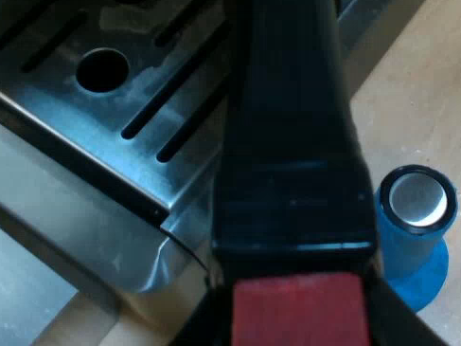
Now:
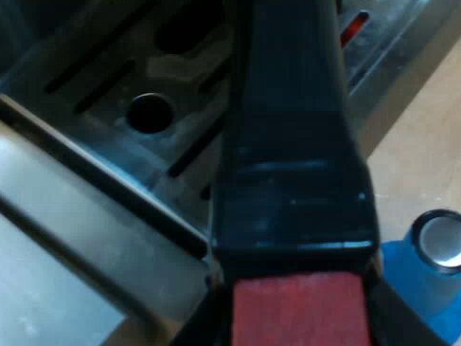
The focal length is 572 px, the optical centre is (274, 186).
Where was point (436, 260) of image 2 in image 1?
[406, 219]
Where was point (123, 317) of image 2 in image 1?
[77, 290]
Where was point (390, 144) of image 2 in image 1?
[368, 95]
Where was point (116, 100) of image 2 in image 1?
[65, 56]
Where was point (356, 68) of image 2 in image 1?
hidden
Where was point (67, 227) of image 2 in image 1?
[16, 197]
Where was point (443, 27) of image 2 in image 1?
out of view
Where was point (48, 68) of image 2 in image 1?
out of view
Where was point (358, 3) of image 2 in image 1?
out of view
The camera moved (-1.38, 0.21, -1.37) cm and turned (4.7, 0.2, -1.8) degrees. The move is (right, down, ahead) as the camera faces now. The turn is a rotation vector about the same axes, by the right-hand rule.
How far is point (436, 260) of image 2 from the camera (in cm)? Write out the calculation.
Same point in image 1: (406, 219)
Lens distortion: small
Corrected for the turn = (406, 219) rotated by (-4.7, -0.2, 1.8) degrees = (403, 271)
Disparity in x = 403 − 436 = -33 px
Pixels from centre = 403 − 274 = 129 px
Depth = (focal length × move right − pixels from centre × move ahead) / disparity = (572 × (-1.38) − 129 × (-1.37)) / (-33) = (-789.36 − (-176.73)) / (-33) = -612.63 / (-33) = 18.6 cm
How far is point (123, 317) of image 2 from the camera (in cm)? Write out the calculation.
Same point in image 1: (77, 290)
Lens distortion: small
Corrected for the turn = (77, 290) rotated by (-4.7, -0.2, 1.8) degrees = (67, 333)
Disparity in x = 67 − 123 = -56 px
Pixels from centre = 67 − 274 = -207 px
Depth = (focal length × move right − pixels from centre × move ahead) / disparity = (572 × (-1.38) − (-207) × (-1.37)) / (-56) = (-789.36 − 283.59) / (-56) = -1072.95 / (-56) = 19.2 cm
